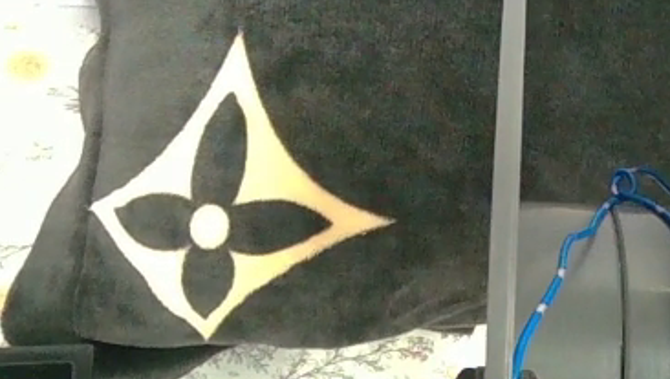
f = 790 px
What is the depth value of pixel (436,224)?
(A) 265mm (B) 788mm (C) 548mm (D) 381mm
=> (D)
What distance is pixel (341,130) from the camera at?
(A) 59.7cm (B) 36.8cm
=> (B)
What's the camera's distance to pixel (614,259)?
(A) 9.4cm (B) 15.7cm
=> (B)
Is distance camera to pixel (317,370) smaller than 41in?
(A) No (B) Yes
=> (B)
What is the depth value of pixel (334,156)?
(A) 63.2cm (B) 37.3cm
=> (B)
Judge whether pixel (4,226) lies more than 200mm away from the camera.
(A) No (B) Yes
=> (B)
